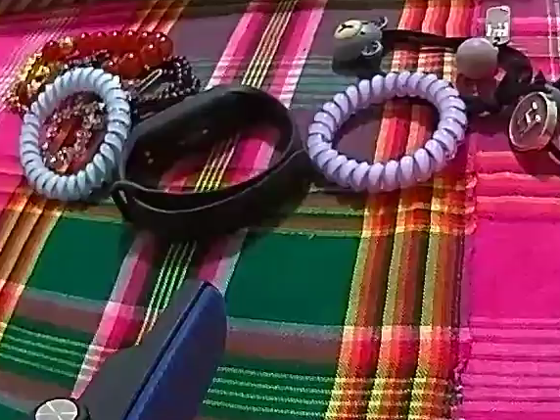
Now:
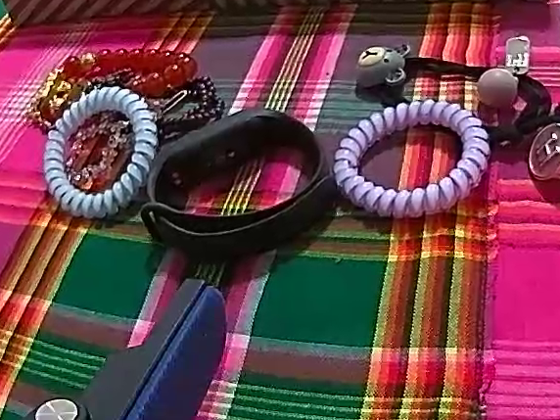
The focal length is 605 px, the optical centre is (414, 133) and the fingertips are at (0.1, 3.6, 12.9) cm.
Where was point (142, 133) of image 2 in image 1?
[115, 113]
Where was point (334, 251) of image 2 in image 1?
[307, 227]
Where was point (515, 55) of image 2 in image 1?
[495, 25]
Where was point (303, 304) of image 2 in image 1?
[274, 283]
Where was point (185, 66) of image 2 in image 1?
[161, 45]
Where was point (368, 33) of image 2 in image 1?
[347, 8]
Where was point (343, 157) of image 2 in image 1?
[316, 131]
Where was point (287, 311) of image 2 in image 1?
[258, 290]
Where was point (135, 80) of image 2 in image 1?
[111, 61]
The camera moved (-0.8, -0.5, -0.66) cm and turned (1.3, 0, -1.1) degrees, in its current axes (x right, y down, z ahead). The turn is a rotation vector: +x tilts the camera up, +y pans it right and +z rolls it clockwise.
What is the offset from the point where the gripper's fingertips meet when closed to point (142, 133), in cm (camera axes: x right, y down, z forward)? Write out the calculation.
Same point in image 1: (115, 113)
Lens distortion: too large to triangulate
Depth ≈ 21.0 cm
Right of the camera ≈ -10.2 cm
Down from the camera ≈ 0.0 cm
Offset = (right, down, depth) − fingertips = (-10.2, 0.0, 21.0) − (0.1, 3.6, 12.9) = (-10.3, -3.6, 8.1) cm
Between the fingers? no
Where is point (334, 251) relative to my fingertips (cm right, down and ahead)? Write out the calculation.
Same point in image 1: (307, 227)
Lens distortion: small
With the camera's turn undone = (307, 227) rotated by (-1.3, 0, 1.1) degrees = (305, 239)
Disparity in x = 305 − 334 = -29 px
Pixels from centre = 305 − 414 = -109 px
Depth = (focal length × move right − pixels from centre × move ahead) ÷ disparity = (605 × (-0.8) − (-109) × (-0.66)) ÷ (-29) = (-484 − 71.94) ÷ (-29) = -555.94 ÷ (-29) = 19.2 cm
Right of the camera = (x − centre x) × depth ÷ focal length = (334 − 414) × 19.2 ÷ 605 = -2.5 cm
Down from the camera = (y − centre y) × depth ÷ focal length = (251 − 133) × 19.2 ÷ 605 = 3.7 cm
Offset = (right, down, depth) − fingertips = (-2.5, 3.7, 19.2) − (0.1, 3.6, 12.9) = (-2.6, 0.1, 6.3) cm
Between the fingers? no
